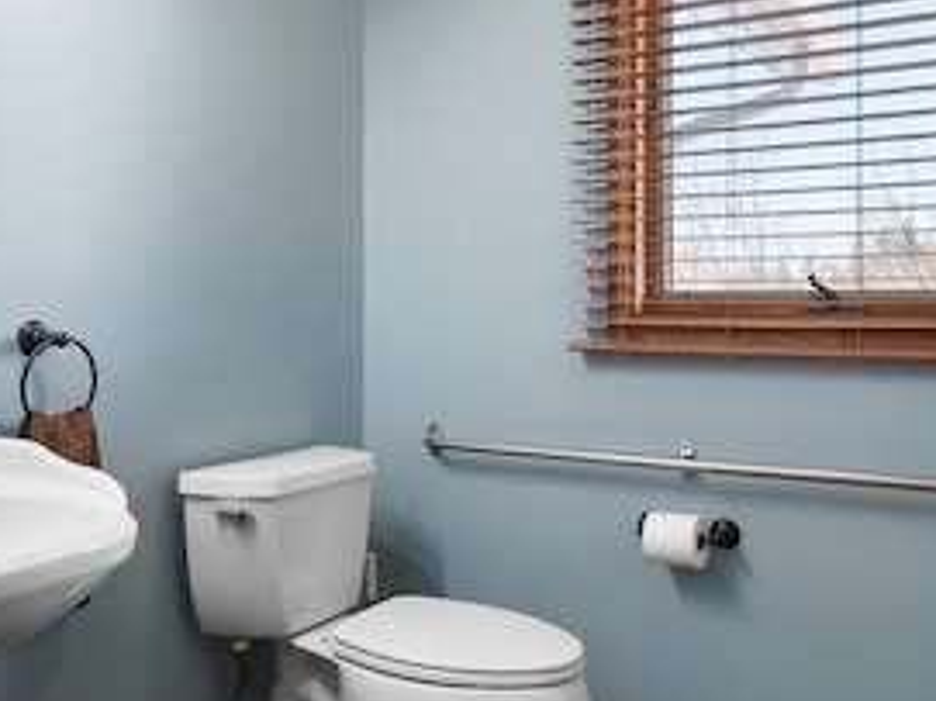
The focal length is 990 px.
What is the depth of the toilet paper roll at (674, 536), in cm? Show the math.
Endpoints: (640, 548), (710, 548)
Physical span ~ 13.7 cm
Span in the image = 710 - 640 = 70 px
Depth = focal length * physical span / span in the image = 990 * 13.7 / 70 = 193.8 cm
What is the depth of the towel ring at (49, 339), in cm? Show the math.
Endpoints: (24, 320), (24, 418)
Physical span ~ 16.2 cm
Span in the image = 418 - 320 = 98 px
Depth = focal length * physical span / span in the image = 990 * 16.2 / 98 = 163.7 cm
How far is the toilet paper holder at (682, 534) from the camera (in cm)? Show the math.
Endpoints: (636, 527), (741, 538)
Physical span ~ 21.2 cm
Span in the image = sqrt((741 - 636)**2 + (538 - 527)**2) = 106 px
Depth = focal length * physical span / span in the image = 990 * 21.2 / 106 = 198.0 cm
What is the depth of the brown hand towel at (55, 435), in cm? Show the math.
Endpoints: (18, 435), (98, 435)
Physical span ~ 13.0 cm
Span in the image = 98 - 18 = 80 px
Depth = focal length * physical span / span in the image = 990 * 13.0 / 80 = 160.9 cm
